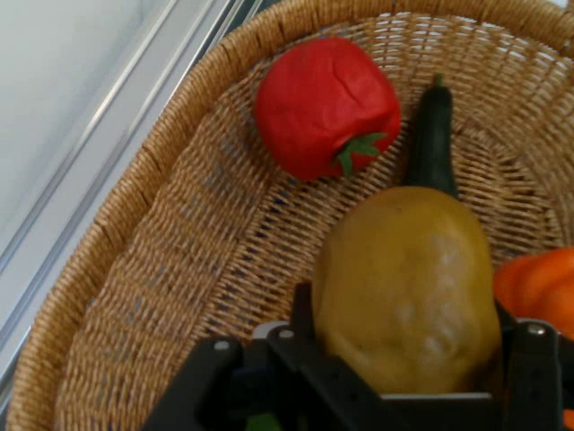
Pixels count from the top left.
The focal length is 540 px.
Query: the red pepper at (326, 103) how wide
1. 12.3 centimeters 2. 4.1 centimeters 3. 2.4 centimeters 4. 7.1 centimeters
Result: 4
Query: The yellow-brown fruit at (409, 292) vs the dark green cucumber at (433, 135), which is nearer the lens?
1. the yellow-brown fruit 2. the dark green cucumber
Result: 1
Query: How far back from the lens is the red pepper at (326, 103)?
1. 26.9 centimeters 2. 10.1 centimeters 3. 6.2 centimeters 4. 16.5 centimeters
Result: 1
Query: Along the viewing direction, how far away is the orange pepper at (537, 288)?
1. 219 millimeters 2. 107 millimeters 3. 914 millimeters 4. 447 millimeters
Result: 1
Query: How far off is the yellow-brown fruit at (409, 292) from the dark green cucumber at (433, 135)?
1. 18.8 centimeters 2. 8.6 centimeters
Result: 1
